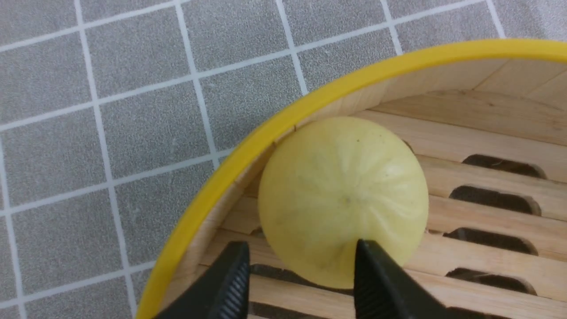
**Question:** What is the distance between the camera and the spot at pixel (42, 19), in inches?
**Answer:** approximately 8.1 inches

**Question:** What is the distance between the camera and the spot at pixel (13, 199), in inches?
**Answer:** approximately 7.4 inches

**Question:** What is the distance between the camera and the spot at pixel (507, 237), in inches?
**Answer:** approximately 6.1 inches

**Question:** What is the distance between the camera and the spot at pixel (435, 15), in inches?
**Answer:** approximately 7.9 inches

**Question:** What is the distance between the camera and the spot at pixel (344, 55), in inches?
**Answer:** approximately 7.7 inches

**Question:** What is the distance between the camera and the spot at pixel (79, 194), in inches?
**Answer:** approximately 7.4 inches

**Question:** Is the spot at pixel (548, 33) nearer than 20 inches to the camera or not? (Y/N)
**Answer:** Y

